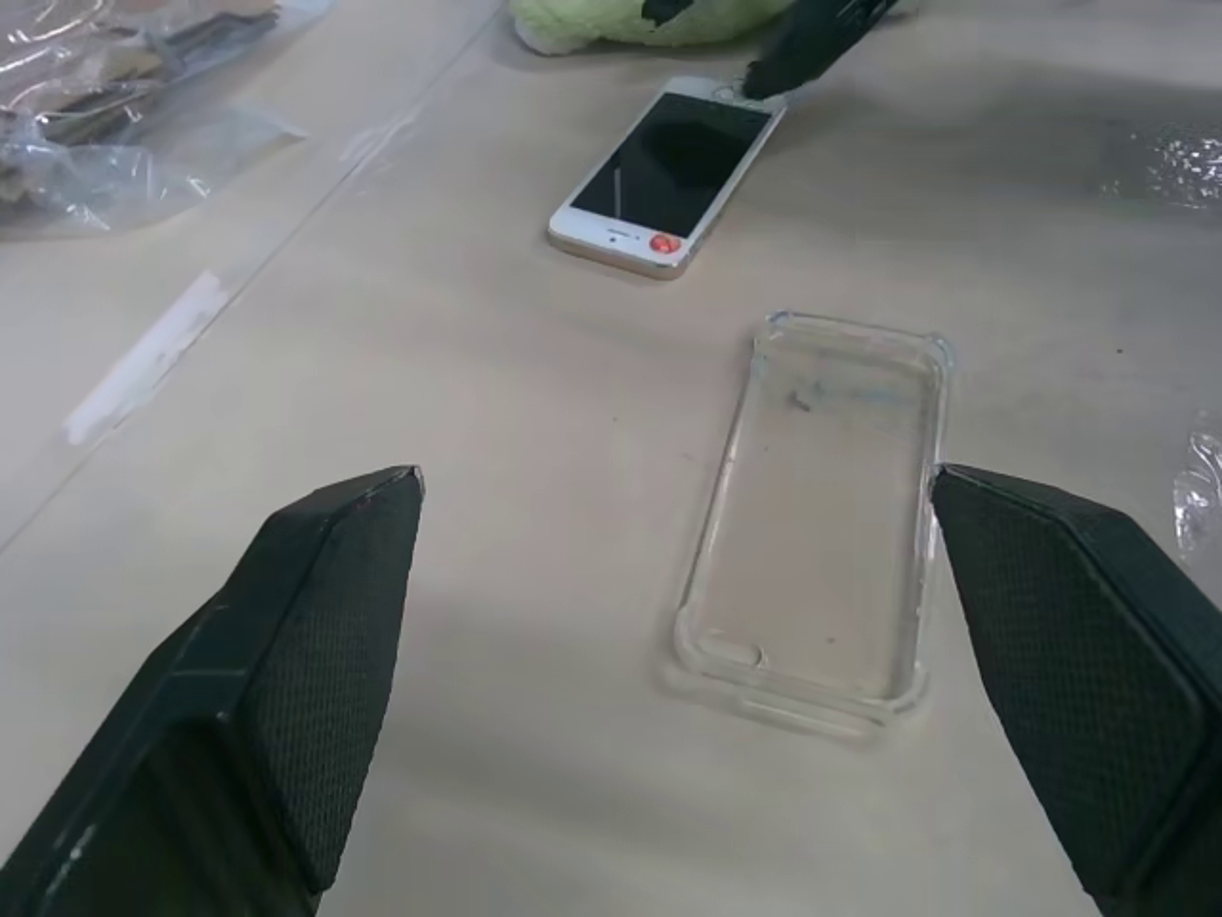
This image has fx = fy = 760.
### Set the gripper width for the case: how wide is it in cm?
6.0

### What distance is the case from the camera at in cm?
20.8

